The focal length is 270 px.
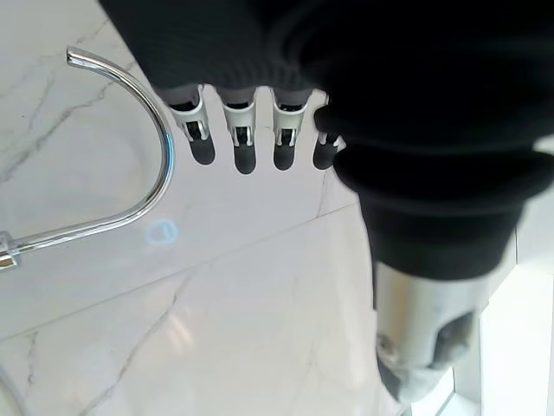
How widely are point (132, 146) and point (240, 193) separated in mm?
217

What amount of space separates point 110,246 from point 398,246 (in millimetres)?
512

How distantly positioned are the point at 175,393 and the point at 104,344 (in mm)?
178

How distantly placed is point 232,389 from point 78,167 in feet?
1.779

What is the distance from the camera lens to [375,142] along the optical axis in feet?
0.183

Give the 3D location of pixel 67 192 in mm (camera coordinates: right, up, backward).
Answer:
(-336, 49, -422)

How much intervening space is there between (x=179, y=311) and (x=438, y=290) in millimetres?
549

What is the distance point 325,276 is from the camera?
0.756 meters

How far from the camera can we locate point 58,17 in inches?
15.81

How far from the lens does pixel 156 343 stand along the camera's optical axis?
0.511 m

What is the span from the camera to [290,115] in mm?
131

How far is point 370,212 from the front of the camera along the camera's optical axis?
0.208ft

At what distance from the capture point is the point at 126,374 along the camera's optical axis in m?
0.485

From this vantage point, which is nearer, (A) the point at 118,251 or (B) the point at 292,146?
(B) the point at 292,146

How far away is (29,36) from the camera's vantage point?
38.3 centimetres

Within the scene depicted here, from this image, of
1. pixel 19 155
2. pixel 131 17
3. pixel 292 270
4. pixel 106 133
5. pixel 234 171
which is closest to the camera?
pixel 131 17

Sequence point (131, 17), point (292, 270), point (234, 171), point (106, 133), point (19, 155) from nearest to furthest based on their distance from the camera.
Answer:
point (131, 17) < point (19, 155) < point (106, 133) < point (234, 171) < point (292, 270)

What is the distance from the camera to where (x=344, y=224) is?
790 mm

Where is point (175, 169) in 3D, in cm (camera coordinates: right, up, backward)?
(-20.3, 10.5, -51.2)

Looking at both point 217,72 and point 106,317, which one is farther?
point 106,317

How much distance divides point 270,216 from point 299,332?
0.325 meters

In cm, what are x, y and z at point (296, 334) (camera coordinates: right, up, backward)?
(3.9, -29.0, -70.7)

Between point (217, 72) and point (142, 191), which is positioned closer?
point (217, 72)
